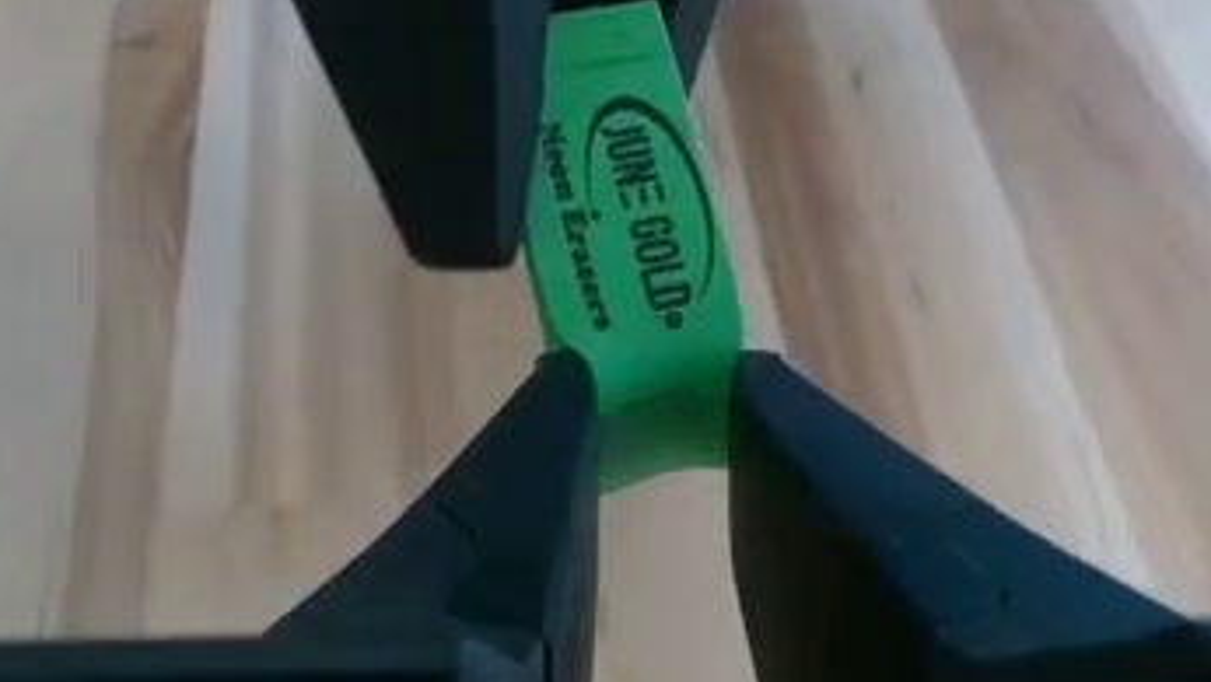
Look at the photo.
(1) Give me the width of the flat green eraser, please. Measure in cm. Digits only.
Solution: 1.9
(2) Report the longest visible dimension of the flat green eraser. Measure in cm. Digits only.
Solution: 4.7
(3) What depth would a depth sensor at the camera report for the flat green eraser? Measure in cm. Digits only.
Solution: 11.0
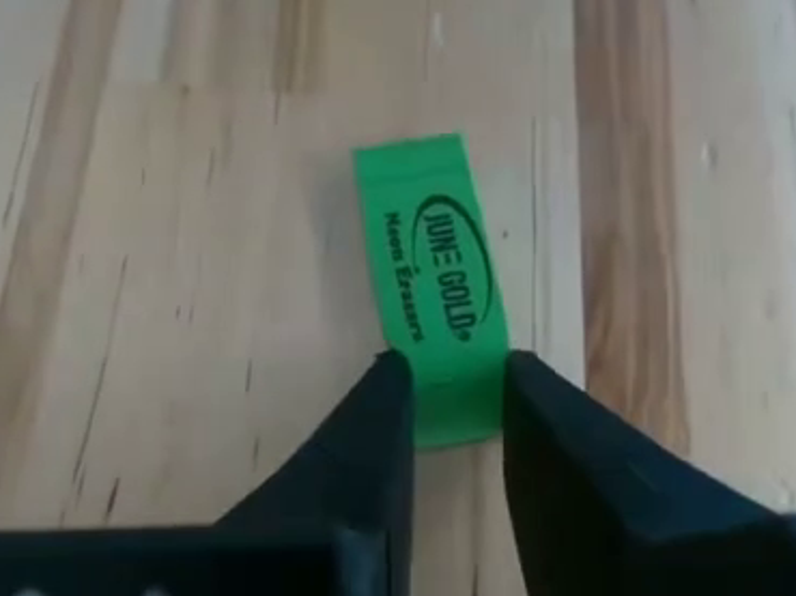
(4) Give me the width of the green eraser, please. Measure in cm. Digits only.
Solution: 1.8
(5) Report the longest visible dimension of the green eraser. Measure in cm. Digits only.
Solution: 4.6
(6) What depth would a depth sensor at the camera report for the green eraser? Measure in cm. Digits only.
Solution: 10.3
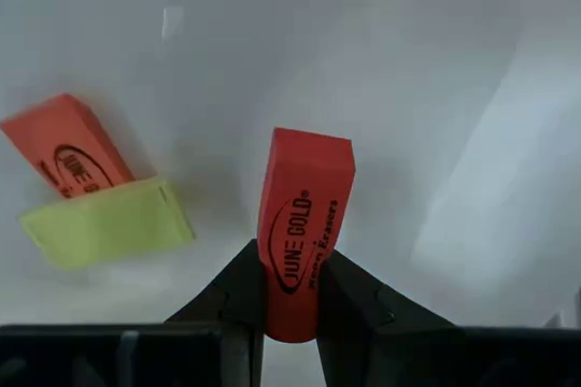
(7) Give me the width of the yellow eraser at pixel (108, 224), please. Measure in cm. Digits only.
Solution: 2.2
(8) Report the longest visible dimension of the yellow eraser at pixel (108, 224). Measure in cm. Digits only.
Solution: 4.6
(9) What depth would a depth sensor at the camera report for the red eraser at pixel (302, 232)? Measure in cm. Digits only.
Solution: 8.0
